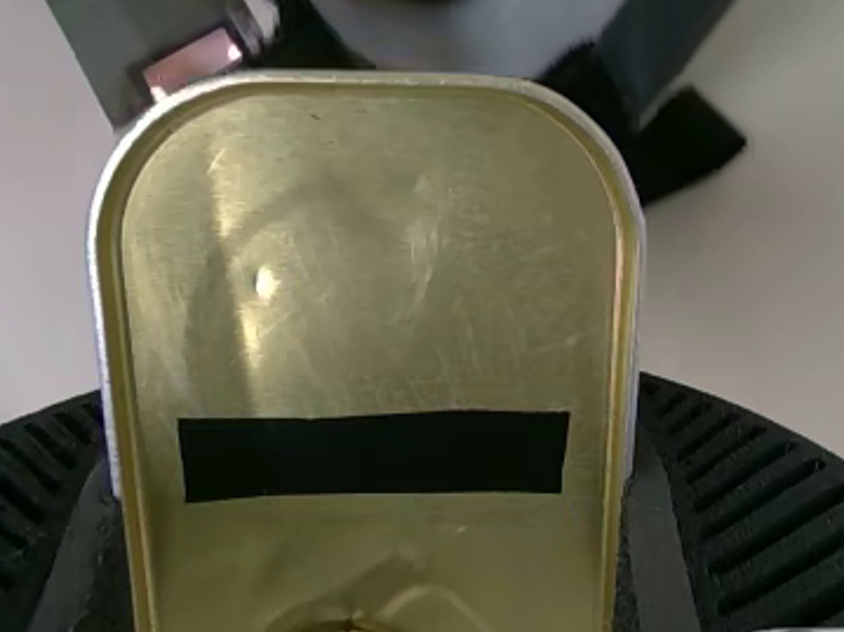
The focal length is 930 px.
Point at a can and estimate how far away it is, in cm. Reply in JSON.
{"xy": [365, 278], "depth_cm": 9.2}
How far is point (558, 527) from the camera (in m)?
0.098
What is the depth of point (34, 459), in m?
0.096
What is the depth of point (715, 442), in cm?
9.9
